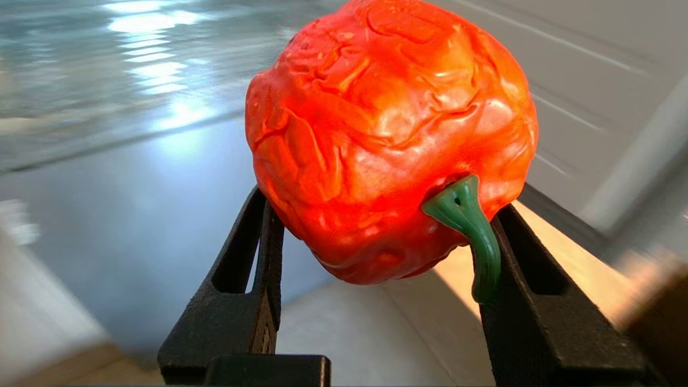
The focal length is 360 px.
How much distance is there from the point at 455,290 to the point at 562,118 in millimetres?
965

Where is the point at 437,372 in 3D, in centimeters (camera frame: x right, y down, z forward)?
(26.6, 50.7, 100.8)

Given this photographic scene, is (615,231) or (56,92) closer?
(615,231)

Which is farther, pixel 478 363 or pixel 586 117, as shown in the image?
pixel 478 363

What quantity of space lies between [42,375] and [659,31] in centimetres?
118.4

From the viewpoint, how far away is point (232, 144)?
0.652 meters

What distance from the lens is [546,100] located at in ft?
1.070

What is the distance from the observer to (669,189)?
0.281 meters

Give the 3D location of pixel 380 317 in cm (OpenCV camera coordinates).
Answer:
(11.5, 38.6, 111.4)

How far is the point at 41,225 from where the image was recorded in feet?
1.848

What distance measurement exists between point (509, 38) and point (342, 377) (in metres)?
0.941

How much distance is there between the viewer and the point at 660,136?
0.889 ft

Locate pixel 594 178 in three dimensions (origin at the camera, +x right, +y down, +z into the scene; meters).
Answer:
(0.226, -0.014, 0.320)

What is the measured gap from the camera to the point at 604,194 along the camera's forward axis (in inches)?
12.55

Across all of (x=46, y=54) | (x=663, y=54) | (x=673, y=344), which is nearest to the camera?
(x=663, y=54)

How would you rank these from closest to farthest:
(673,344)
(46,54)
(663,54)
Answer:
1. (663,54)
2. (46,54)
3. (673,344)

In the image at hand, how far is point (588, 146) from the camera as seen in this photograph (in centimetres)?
31.3

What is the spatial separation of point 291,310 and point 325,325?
0.117 meters

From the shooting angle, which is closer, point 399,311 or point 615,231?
point 615,231

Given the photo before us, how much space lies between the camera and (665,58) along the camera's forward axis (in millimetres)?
251

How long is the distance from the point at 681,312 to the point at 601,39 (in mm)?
972

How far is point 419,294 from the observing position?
3.854 ft

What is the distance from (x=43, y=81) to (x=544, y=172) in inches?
23.58
